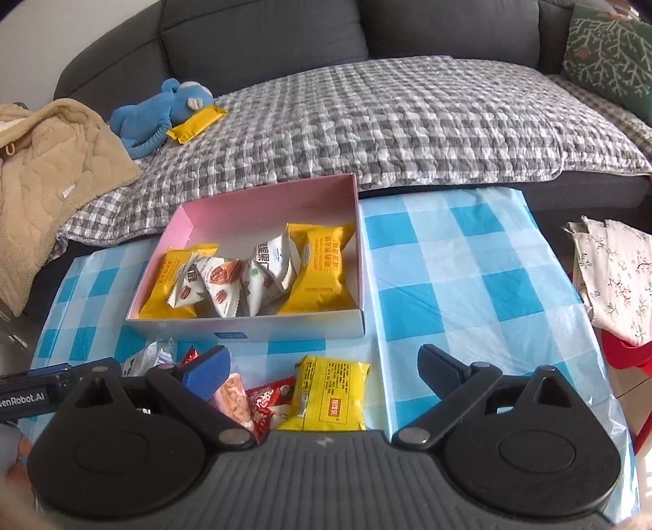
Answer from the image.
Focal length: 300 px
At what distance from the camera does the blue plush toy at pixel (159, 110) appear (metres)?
0.57
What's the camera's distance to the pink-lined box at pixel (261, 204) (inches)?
16
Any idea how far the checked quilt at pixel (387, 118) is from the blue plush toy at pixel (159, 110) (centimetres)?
55
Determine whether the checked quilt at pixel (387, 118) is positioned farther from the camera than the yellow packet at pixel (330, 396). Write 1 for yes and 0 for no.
1
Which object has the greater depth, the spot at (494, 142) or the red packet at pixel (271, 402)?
spot at (494, 142)
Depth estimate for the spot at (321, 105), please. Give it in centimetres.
45
